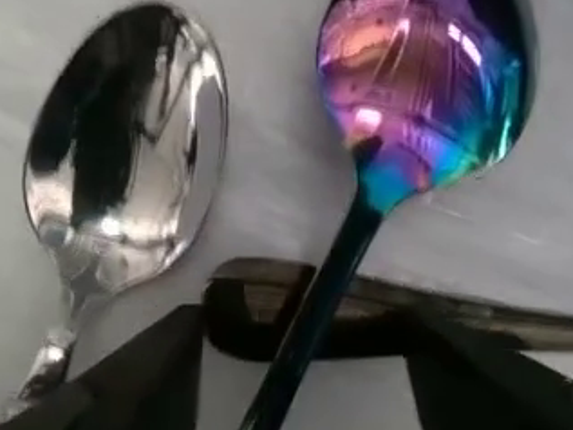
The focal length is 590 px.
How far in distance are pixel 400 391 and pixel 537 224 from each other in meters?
0.043

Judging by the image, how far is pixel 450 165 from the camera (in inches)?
3.99

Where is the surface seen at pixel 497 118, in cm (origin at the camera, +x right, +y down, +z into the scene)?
(3.6, -1.7, 10.3)

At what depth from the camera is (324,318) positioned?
0.100 m

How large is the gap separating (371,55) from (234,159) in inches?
1.24

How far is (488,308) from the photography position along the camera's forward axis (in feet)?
0.377

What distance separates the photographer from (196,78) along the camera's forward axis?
0.345ft

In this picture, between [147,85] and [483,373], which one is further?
[147,85]

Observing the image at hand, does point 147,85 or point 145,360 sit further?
point 147,85

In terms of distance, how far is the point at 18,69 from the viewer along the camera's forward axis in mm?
108

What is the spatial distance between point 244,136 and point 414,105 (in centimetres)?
3.2

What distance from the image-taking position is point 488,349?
0.283 ft

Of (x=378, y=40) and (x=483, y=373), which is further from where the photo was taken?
(x=378, y=40)

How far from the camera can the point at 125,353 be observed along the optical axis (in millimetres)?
81

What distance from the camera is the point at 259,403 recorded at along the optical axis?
0.098 m

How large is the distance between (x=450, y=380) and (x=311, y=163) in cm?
4.8

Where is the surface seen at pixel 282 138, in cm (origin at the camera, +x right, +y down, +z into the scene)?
(-0.1, -1.5, 11.4)

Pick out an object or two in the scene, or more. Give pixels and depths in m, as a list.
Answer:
- silver spoon (127, 127): 0.102 m
- rainbow spoon (425, 55): 0.101 m
